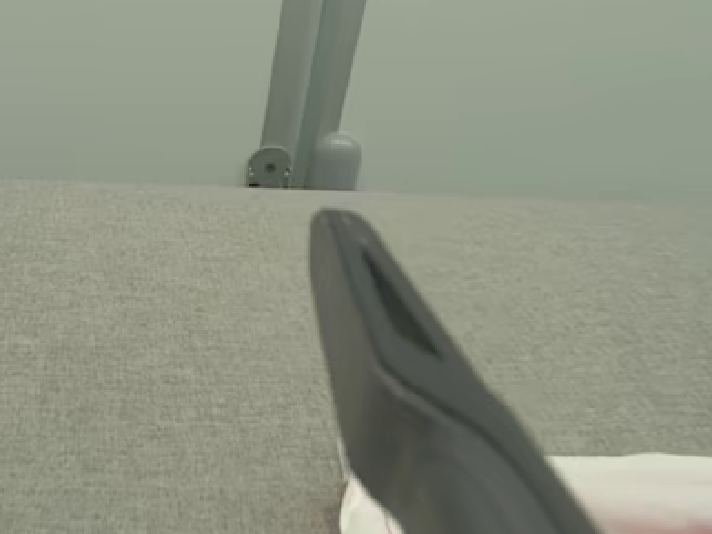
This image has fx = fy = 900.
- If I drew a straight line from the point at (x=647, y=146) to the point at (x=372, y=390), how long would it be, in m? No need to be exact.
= 0.80
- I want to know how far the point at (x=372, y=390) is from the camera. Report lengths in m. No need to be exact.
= 0.09
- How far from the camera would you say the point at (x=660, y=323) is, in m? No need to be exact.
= 0.37
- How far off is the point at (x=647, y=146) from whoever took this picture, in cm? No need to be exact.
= 85
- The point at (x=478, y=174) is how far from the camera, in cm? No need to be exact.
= 82
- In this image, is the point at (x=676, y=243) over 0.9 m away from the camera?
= No
